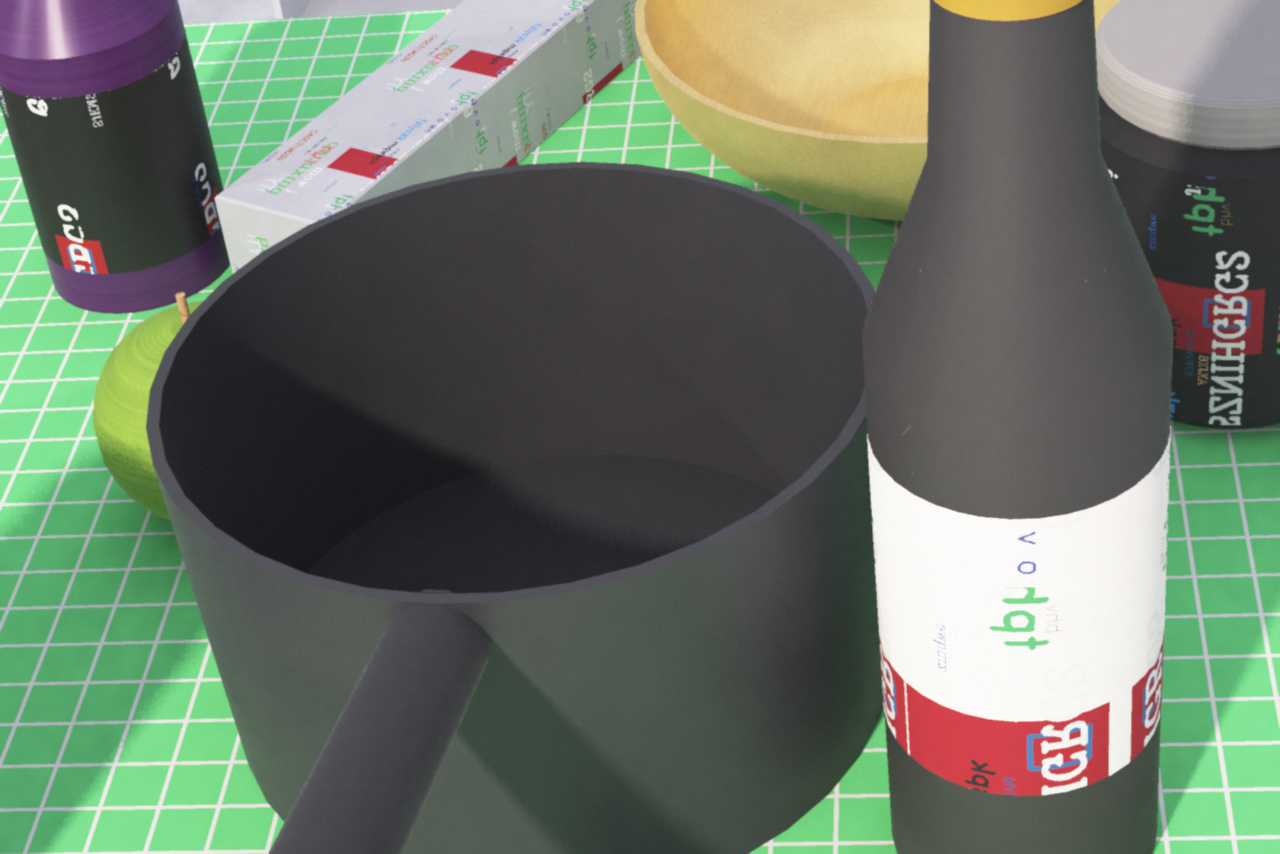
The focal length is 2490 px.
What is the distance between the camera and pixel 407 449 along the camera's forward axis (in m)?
0.67

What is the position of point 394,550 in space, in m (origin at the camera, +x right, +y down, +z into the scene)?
(-0.065, 0.033, 0.664)

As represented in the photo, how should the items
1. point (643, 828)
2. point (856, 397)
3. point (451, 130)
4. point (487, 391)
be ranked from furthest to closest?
point (451, 130), point (487, 391), point (856, 397), point (643, 828)

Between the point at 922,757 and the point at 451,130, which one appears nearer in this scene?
the point at 922,757

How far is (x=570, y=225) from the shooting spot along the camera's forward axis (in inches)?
25.38

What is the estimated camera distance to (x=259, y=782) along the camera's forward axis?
59.8 cm

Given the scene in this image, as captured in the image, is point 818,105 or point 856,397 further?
point 818,105

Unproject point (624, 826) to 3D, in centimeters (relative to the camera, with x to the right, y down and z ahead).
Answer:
(-0.3, 8.8, 54.8)

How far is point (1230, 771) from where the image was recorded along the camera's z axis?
1.886 feet

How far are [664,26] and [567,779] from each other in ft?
1.11

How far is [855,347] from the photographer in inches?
23.39

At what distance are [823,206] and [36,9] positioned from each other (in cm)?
23.8

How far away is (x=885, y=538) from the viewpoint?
1.651 ft

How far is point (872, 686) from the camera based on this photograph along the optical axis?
0.59 m

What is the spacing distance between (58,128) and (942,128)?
368 millimetres

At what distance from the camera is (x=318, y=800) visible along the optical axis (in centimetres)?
44.6

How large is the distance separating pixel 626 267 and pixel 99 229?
7.68 inches

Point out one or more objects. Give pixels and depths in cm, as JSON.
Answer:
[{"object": "box", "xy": [436, 112], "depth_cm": 78.7}]
